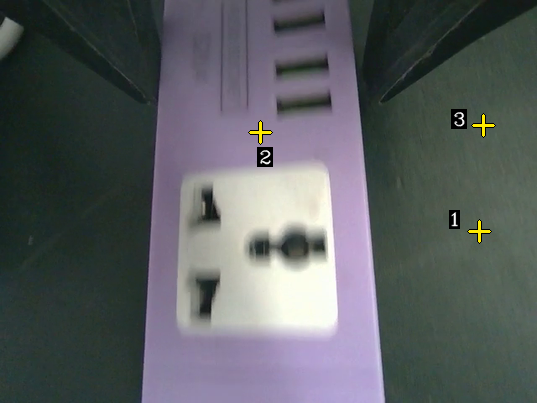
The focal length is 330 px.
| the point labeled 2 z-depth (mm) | 81 |
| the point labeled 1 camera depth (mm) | 89 |
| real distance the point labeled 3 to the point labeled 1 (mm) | 31 |
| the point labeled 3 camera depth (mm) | 95 |
